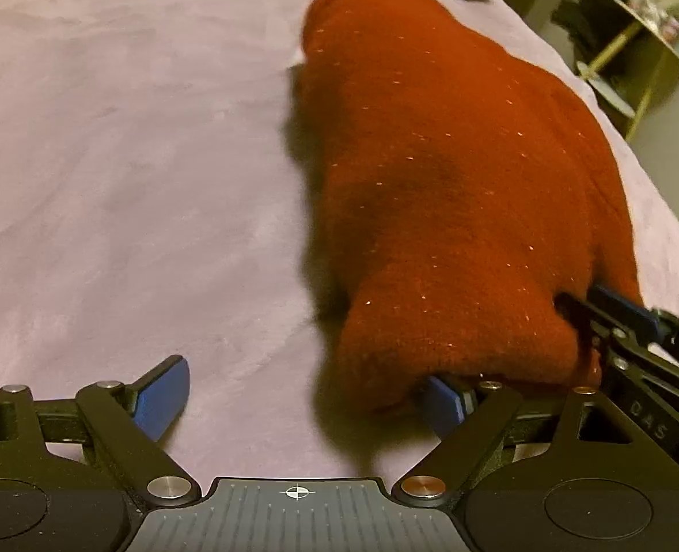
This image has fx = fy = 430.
What is the depth value of the spot at <137, 190>, in mm? Leave out the unit.
209

Along the camera's depth axis, how much farther is the spot at <109, 155> than the spot at <279, 345>, in mm? Leave out the unit.
32

What's the camera depth reading for the spot at <353, 250>, in mm? Leave out the unit.
171

Not the pixel distance, the real one: how far is the spot at <109, 155> from the spot at <279, 345>, in mm? Leave out the unit.
148

Is it the case that the spot at <284, 314> is closer to the camera than the spot at <501, 439>? Write 1 for yes and 0 for no.
0

